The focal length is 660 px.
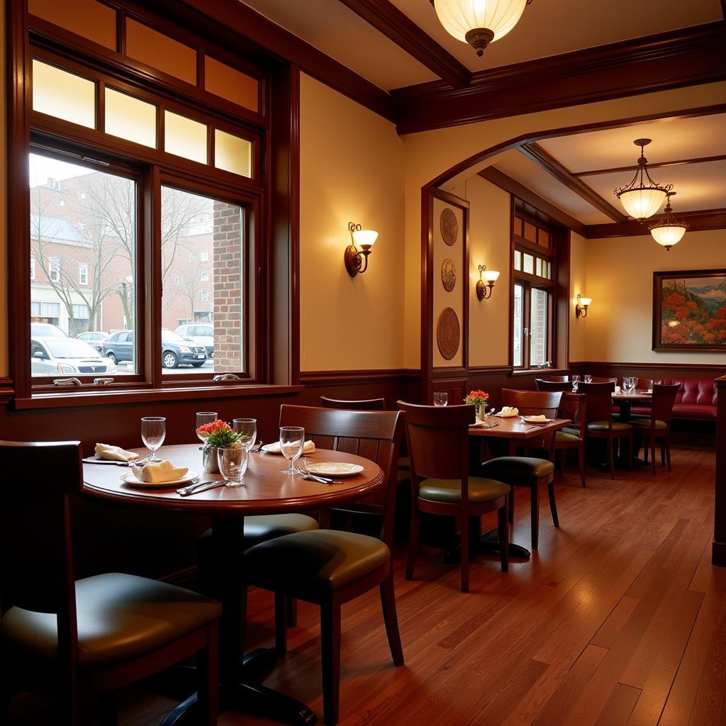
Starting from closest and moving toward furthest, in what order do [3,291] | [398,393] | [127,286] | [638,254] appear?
[3,291]
[127,286]
[398,393]
[638,254]

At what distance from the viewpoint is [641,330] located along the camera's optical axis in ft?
31.6

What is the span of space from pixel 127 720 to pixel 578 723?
1.49m

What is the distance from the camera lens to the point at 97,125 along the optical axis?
3123 millimetres

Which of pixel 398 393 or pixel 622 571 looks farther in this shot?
pixel 398 393

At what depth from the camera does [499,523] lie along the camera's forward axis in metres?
3.62

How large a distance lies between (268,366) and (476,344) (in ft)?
9.75

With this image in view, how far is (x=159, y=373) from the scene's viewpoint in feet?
11.3

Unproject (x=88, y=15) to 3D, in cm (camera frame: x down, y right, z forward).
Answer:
(-163, -129, 308)

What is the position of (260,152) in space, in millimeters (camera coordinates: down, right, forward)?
(-1323, -643, 4125)

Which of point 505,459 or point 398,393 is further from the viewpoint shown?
point 398,393

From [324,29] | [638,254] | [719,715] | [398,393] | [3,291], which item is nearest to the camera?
[719,715]

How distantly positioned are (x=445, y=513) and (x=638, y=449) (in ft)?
16.6

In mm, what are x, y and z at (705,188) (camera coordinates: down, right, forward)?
(-2082, 4092, 7863)

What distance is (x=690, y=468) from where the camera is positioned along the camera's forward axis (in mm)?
7137

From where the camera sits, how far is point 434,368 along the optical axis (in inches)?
215

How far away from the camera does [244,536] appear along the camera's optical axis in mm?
2660

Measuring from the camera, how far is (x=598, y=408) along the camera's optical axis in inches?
260

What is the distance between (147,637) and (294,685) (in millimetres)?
898

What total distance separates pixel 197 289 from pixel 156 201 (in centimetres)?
57

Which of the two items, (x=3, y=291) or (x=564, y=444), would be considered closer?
(x=3, y=291)

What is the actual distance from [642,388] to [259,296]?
5.71m

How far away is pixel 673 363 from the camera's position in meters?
9.39
